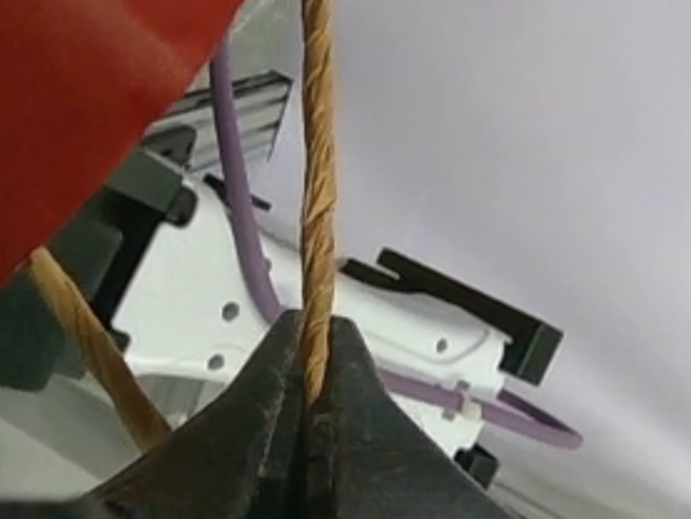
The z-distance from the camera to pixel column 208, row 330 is 30.7 cm.
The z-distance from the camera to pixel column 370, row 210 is 100.8 cm.
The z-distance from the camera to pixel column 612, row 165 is 89.7 cm.
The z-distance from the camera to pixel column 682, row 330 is 92.1 cm.
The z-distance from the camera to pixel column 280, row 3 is 90.1 cm.
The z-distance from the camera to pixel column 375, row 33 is 94.7 cm.
